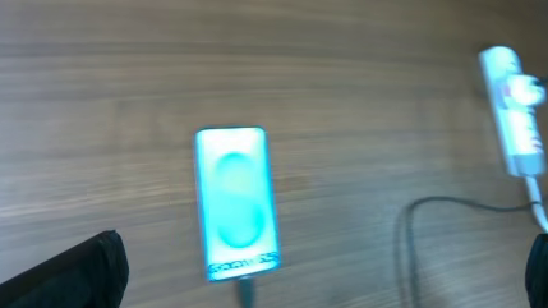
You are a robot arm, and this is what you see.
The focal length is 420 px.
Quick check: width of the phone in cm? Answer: 7.4
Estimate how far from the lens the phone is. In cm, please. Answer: 42.1
